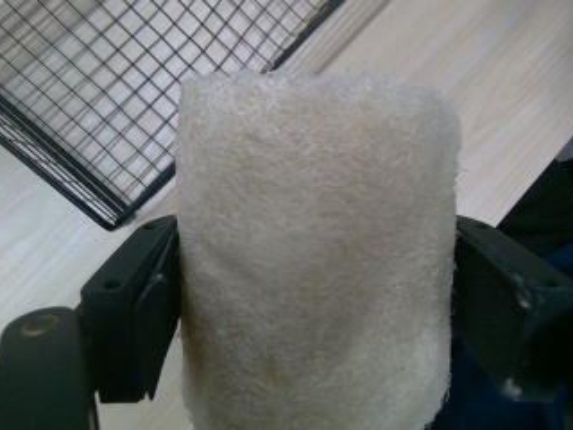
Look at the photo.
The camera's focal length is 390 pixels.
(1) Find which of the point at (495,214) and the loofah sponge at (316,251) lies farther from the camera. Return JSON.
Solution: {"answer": "point at (495,214)"}
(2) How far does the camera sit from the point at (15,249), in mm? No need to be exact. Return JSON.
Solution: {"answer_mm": 228}
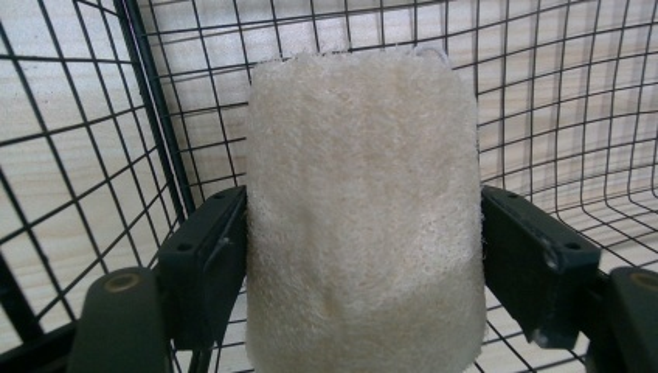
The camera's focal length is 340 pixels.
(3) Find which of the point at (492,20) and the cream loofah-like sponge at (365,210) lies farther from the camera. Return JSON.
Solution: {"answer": "point at (492,20)"}
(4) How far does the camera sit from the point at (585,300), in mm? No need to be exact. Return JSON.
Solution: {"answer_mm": 66}
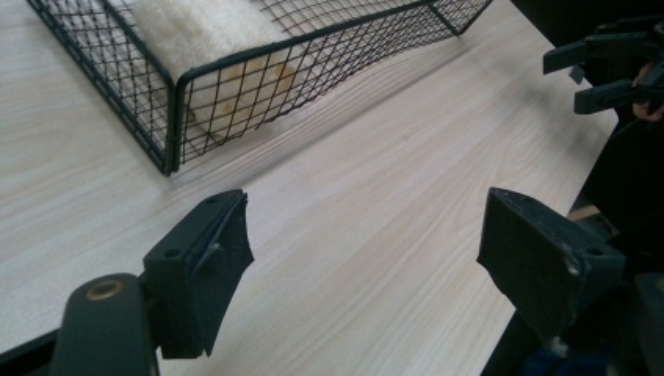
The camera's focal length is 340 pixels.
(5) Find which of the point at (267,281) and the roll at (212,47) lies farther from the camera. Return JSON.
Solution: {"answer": "point at (267,281)"}
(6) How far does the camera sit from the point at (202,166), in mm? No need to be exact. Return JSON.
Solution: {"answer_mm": 198}
